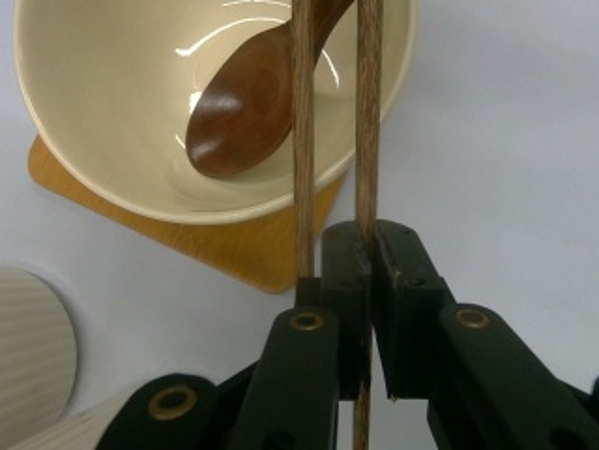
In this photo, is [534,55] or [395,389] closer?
[395,389]

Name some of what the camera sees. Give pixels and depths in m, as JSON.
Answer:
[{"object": "brown spoon", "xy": [246, 100], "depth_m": 0.154}]

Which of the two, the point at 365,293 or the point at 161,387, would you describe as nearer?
the point at 161,387

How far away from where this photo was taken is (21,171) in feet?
0.667

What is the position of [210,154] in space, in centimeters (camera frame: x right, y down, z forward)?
(-3.4, -2.7, 16.2)

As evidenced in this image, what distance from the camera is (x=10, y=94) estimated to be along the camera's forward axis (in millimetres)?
207

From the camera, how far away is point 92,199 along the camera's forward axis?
0.192m

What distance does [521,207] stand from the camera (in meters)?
0.166

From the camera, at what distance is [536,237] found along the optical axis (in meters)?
0.164

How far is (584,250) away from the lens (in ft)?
0.528

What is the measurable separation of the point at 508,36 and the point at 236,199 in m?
0.139

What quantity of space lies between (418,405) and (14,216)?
205 mm

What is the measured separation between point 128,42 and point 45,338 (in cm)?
12.2

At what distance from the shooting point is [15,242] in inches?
7.91

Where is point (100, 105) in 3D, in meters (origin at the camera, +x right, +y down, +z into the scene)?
(-0.069, -0.042, 0.147)

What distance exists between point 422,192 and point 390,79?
77 mm

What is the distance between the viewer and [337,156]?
0.306 ft
